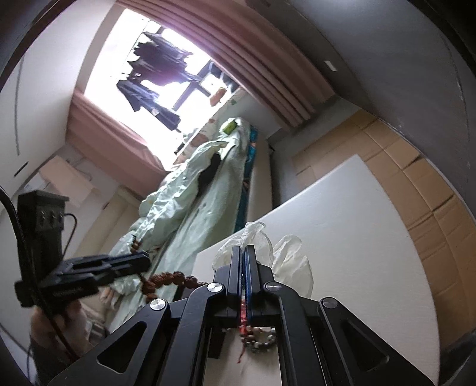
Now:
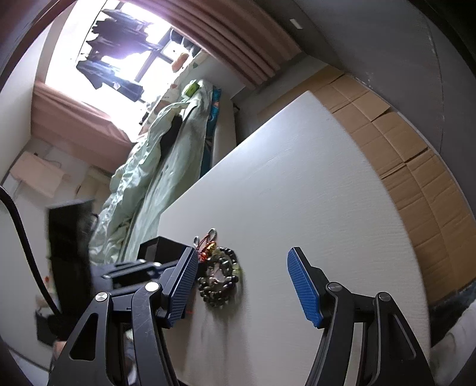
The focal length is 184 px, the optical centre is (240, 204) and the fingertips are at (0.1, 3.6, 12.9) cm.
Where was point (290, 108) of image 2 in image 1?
[338, 172]
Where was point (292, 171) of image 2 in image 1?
[340, 238]
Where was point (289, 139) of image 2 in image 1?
[336, 206]
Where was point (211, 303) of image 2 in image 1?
[254, 350]
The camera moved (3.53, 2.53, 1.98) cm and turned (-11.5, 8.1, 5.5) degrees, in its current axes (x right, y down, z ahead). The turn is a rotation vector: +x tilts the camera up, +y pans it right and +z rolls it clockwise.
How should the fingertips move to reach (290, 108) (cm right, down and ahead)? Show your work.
Match in image 1: (338, 172)
Lens distortion: too large to triangulate
Depth by eye: about 22.3 cm
Right of the camera: about 7.0 cm
Down from the camera: about -13.4 cm
Offset = (right, down, depth) - fingertips = (7.0, -13.4, 22.3) - (0.1, 3.6, 12.9) = (6.9, -17.0, 9.4) cm
Is that point where the fingertips would close? no
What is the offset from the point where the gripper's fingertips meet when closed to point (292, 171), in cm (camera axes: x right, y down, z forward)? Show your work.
Match in image 1: (340, 238)
Lens distortion: too large to triangulate
Depth by eye: about 18.2 cm
Right of the camera: about 5.3 cm
Down from the camera: about -3.5 cm
Offset = (right, down, depth) - fingertips = (5.3, -3.5, 18.2) - (0.1, 3.6, 12.9) = (5.2, -7.1, 5.3) cm
Is that point where the fingertips would close? no
